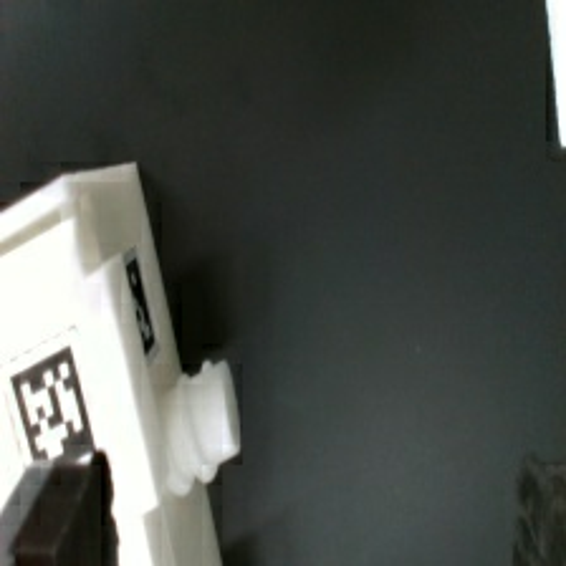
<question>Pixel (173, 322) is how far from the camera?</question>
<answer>about 0.178 m</answer>
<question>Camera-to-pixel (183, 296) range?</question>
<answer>about 0.177 m</answer>
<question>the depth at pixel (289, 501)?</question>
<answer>about 0.188 m</answer>
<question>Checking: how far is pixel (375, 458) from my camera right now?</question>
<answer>about 0.187 m</answer>
